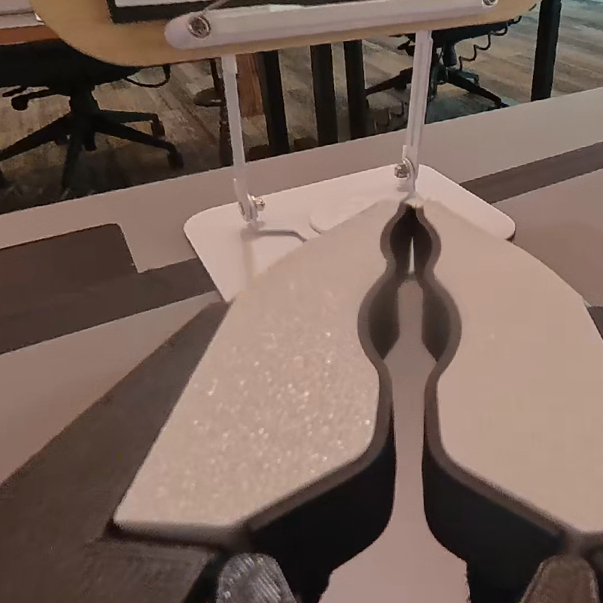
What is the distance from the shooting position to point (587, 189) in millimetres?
489

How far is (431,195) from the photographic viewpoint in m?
0.495

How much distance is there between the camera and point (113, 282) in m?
0.446

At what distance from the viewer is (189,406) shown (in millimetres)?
82

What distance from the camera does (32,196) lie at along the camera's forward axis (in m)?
2.297

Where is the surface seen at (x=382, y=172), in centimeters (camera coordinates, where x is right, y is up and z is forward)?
(7.9, 12.0, 53.7)

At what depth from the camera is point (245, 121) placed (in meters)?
2.770

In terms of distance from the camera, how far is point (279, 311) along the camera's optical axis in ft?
0.314

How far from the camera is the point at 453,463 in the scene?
7.0 centimetres

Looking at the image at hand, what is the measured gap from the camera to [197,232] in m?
0.484
